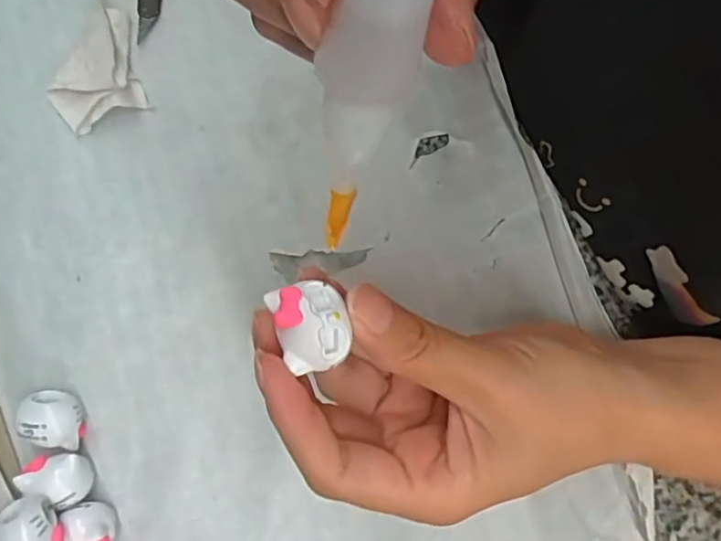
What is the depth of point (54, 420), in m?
0.24
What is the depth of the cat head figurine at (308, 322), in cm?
17.2
